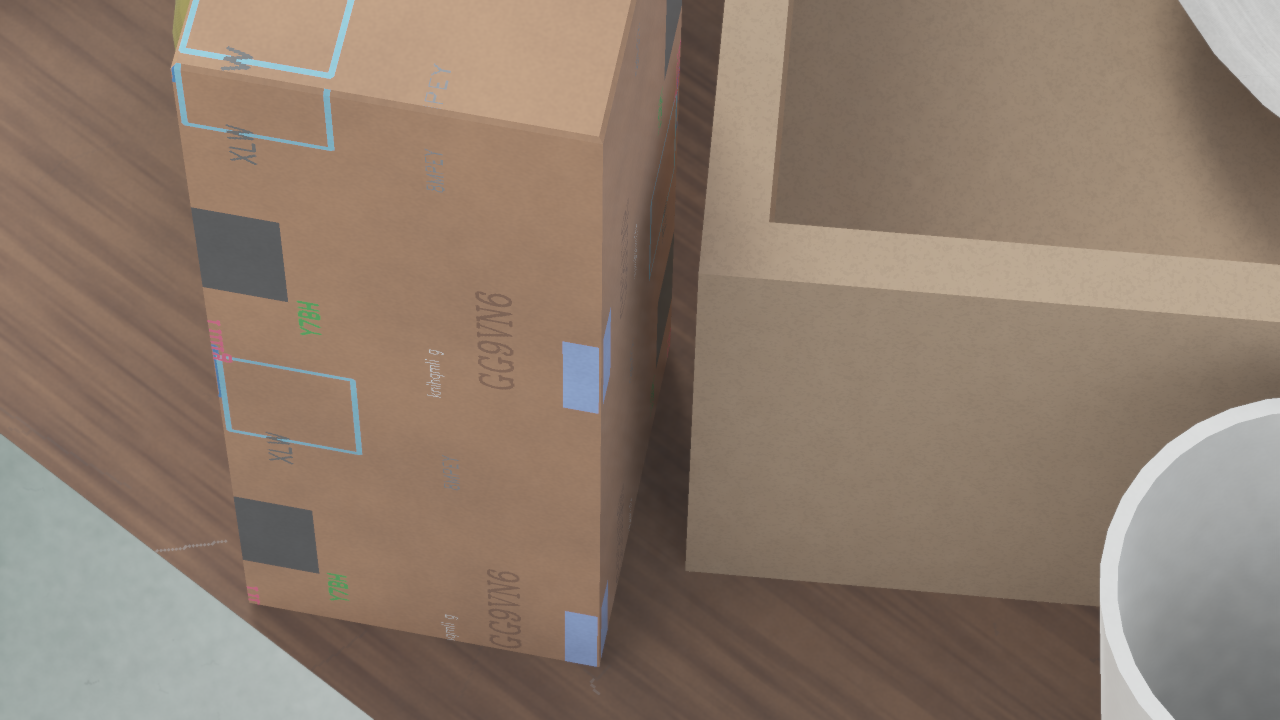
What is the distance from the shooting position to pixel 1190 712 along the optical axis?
2.941 feet

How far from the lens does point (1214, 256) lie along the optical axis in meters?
0.95

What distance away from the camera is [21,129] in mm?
970

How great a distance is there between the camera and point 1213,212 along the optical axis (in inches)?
37.79

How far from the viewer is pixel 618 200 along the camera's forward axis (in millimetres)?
780

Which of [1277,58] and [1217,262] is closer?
[1217,262]

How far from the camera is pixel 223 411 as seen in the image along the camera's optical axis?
2.778ft

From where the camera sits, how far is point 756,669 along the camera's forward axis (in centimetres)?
91.4

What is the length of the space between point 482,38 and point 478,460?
120 millimetres

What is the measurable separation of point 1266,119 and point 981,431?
0.14 m

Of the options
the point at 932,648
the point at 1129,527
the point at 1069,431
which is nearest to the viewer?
the point at 1129,527

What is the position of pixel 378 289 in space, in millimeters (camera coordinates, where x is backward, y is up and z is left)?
(-794, 12, 44)

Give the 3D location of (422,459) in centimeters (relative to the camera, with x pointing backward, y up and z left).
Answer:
(-84.8, -1.8, 3.9)

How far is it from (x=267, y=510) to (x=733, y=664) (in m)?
0.10

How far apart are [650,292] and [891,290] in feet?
0.24

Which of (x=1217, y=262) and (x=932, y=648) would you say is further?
(x=932, y=648)

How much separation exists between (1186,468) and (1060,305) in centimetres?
3.6

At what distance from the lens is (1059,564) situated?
0.91m

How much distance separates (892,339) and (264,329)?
0.11 metres

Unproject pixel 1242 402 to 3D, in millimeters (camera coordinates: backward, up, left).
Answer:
(-841, -8, -108)

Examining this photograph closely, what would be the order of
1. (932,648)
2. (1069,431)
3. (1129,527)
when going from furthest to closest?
(932,648)
(1069,431)
(1129,527)

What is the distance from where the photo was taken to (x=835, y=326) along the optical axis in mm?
830
